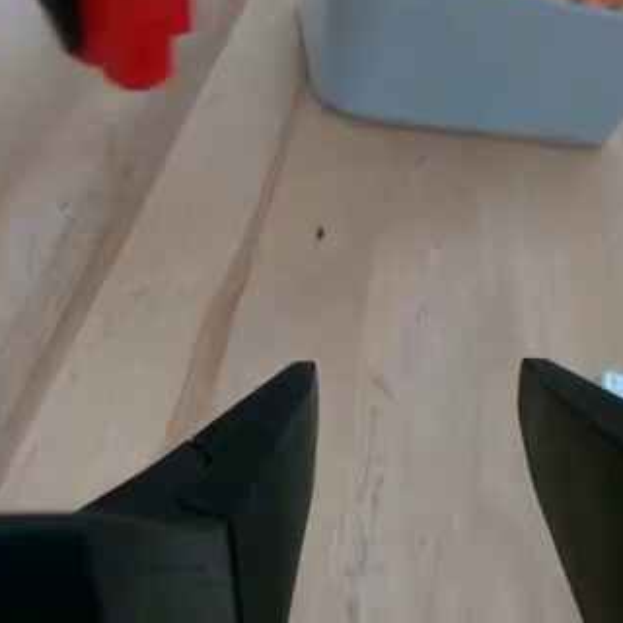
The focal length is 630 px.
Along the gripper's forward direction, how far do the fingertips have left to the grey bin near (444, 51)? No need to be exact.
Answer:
roughly 0.21 m
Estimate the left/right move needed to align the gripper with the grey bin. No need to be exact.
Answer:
right by 0.03 m
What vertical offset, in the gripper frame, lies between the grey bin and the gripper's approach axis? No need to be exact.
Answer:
up by 0.05 m
